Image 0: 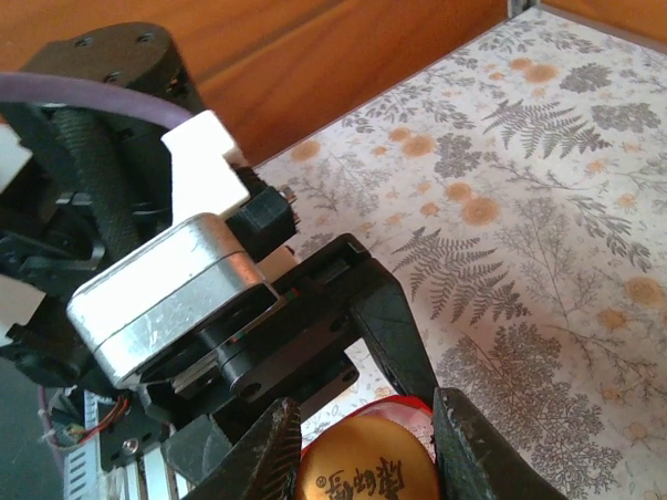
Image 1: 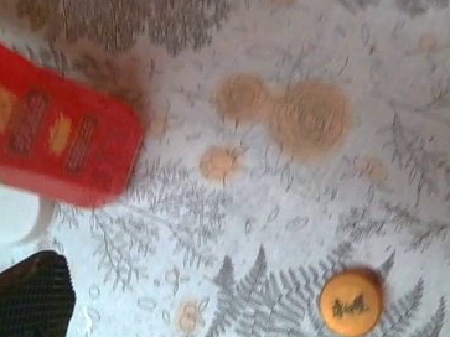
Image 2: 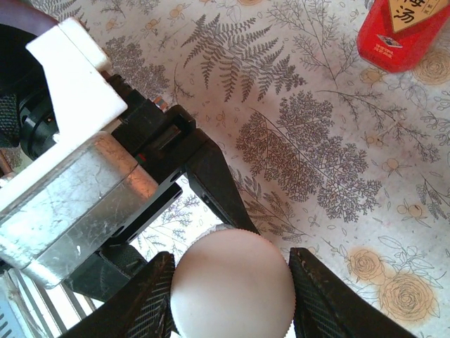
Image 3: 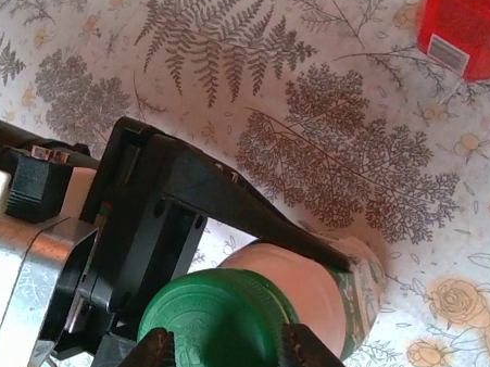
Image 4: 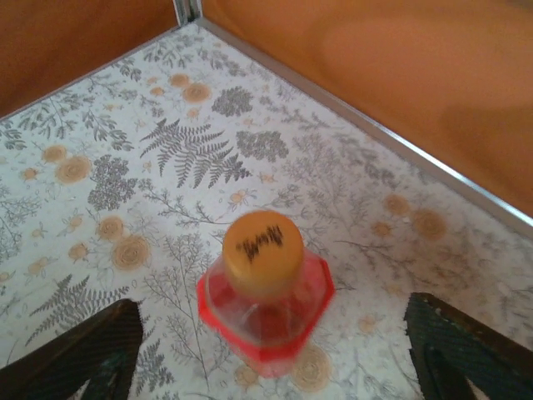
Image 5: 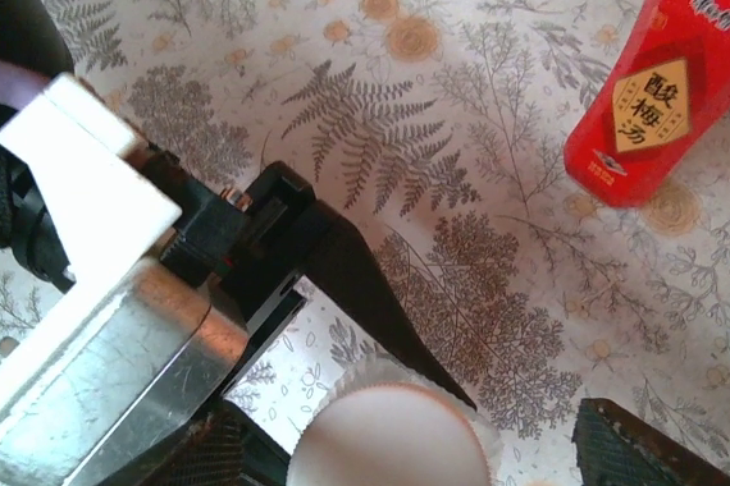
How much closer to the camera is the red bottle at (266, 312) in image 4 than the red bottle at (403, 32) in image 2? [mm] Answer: 85
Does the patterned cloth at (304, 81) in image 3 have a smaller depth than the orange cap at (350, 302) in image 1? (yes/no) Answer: No.
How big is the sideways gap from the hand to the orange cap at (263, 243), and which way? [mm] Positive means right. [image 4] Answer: -4
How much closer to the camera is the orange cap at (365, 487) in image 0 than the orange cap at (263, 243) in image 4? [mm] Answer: 31
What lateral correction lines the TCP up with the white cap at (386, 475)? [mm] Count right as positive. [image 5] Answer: -4
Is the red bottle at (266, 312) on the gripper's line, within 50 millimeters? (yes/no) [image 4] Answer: Yes.
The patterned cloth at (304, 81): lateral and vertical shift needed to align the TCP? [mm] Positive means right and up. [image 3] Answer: [+59, +13]
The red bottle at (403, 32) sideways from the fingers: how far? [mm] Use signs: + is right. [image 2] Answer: +140
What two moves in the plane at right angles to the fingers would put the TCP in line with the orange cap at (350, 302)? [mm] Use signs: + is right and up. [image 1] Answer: [+33, -112]
